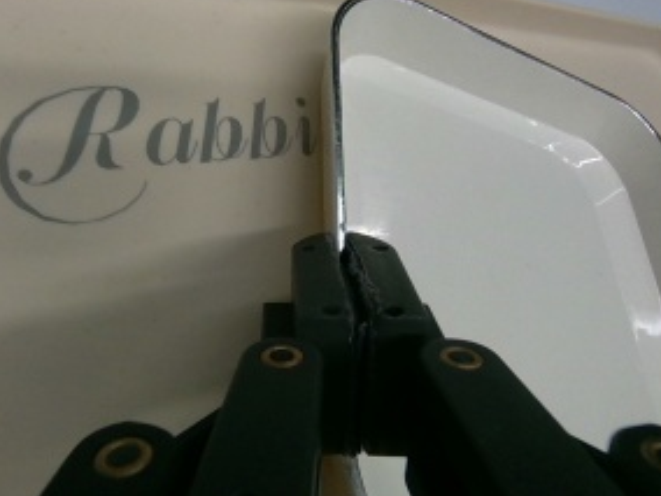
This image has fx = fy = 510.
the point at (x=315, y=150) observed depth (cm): 14.4
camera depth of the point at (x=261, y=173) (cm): 13.2
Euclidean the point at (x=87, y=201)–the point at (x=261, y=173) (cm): 4.5
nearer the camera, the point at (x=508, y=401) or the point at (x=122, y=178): point at (x=508, y=401)
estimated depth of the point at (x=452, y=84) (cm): 18.7
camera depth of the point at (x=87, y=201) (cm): 10.6
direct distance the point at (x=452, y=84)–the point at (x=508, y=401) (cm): 14.8
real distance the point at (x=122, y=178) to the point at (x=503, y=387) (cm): 9.0
